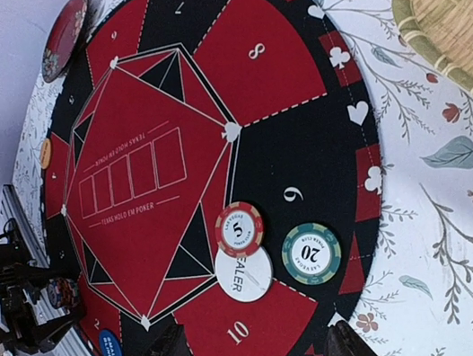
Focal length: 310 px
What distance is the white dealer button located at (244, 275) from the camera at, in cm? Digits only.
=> 20.9
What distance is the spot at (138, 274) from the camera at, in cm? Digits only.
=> 27.8
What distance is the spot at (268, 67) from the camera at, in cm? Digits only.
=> 21.1
